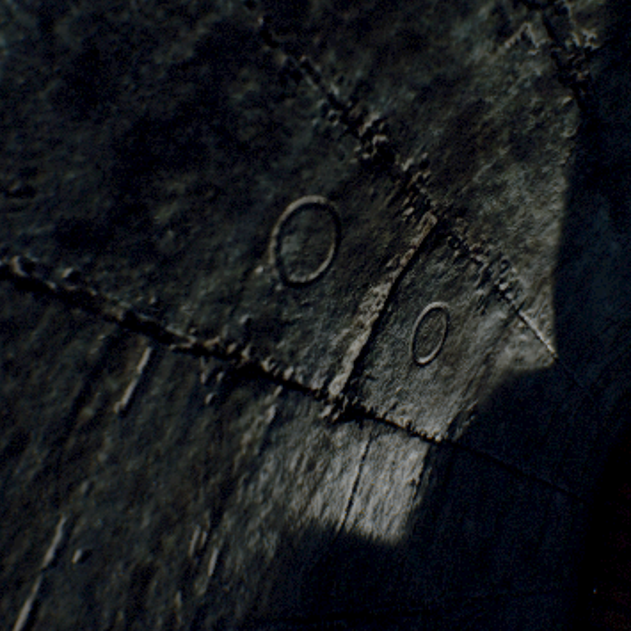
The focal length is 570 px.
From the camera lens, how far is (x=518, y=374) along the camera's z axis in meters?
1.40

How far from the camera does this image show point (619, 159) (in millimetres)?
1030

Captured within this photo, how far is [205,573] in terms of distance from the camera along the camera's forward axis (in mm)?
766

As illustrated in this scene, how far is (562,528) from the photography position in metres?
2.09

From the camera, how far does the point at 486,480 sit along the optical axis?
143 centimetres

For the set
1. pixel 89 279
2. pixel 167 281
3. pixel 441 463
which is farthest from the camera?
pixel 441 463

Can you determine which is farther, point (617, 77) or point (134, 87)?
point (617, 77)

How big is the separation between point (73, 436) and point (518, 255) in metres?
0.86

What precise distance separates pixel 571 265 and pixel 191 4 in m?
1.04

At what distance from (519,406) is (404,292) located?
28.3 inches

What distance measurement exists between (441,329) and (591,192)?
0.43 meters

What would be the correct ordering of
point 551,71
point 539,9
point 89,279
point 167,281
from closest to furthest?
point 89,279 < point 167,281 < point 539,9 < point 551,71

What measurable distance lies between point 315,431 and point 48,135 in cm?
54

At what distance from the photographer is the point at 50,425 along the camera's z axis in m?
0.58

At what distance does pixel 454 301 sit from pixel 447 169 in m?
0.29

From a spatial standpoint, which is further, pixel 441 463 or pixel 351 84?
pixel 441 463

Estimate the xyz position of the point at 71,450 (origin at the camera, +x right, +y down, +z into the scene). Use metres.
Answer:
(-0.22, 0.12, 0.60)

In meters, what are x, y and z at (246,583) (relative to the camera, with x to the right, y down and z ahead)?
(-0.08, 0.35, 0.83)

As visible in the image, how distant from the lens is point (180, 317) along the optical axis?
0.65 meters

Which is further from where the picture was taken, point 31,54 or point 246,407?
point 246,407

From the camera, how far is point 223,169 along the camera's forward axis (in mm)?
627

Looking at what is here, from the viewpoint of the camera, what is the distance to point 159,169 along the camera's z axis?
0.58m

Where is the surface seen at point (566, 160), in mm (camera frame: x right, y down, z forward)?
(471, -291, 983)
